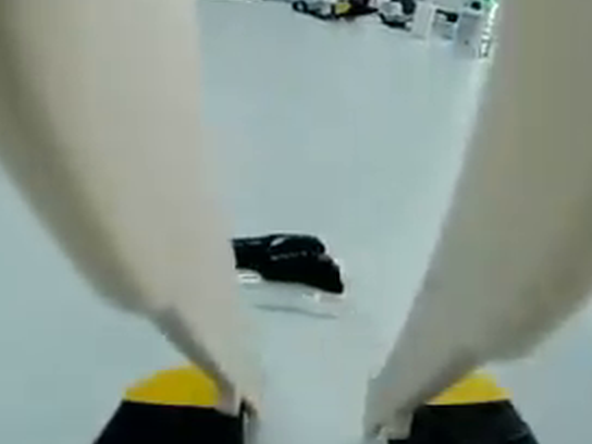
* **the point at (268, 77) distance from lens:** 48.5cm
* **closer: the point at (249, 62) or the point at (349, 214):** the point at (349, 214)
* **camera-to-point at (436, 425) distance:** 7.8cm
